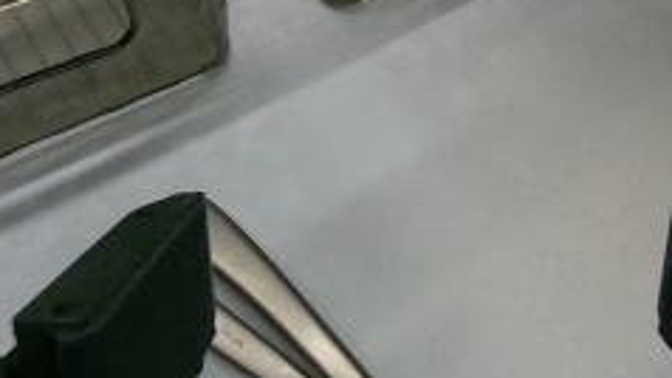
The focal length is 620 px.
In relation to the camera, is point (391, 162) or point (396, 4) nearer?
point (391, 162)

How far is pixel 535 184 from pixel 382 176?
0.057 meters

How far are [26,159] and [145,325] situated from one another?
6.15 inches

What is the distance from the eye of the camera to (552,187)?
0.728 feet

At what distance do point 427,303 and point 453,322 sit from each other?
1.0 centimetres

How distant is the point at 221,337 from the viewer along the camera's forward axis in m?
0.187

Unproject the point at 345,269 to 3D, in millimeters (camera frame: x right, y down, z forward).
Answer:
(4, 26, 202)

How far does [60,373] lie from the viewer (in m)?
0.065

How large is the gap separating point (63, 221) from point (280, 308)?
7.5 cm

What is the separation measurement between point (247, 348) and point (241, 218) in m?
0.043

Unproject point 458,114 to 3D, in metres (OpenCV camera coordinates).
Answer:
(0.048, -0.029, 0.233)

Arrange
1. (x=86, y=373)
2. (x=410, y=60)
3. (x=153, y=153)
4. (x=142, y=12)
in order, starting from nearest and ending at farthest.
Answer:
(x=86, y=373) < (x=142, y=12) < (x=153, y=153) < (x=410, y=60)

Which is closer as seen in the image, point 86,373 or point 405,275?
point 86,373

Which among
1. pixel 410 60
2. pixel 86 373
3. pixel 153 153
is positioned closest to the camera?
pixel 86 373

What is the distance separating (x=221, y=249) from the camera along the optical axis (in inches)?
7.84

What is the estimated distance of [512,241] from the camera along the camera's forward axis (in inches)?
8.31

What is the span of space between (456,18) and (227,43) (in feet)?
0.315

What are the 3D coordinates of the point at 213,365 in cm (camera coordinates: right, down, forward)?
(-3.6, 5.2, 18.5)

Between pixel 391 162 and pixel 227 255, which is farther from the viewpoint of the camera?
pixel 391 162

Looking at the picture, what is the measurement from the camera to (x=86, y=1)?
23.5 centimetres

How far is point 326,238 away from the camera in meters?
0.206

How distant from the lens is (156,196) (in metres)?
0.208

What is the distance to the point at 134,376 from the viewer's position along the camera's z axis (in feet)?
0.242
